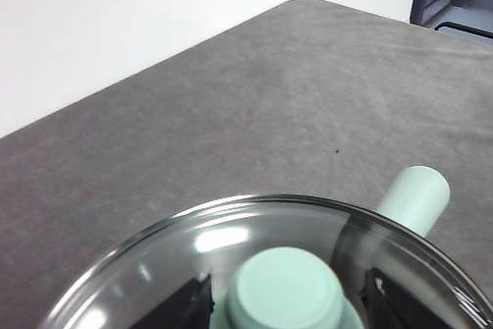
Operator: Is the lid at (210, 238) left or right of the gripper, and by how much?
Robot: Something like 3.4 cm left.
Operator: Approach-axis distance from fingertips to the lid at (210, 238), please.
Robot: The lid at (210, 238) is 6.3 cm ahead.
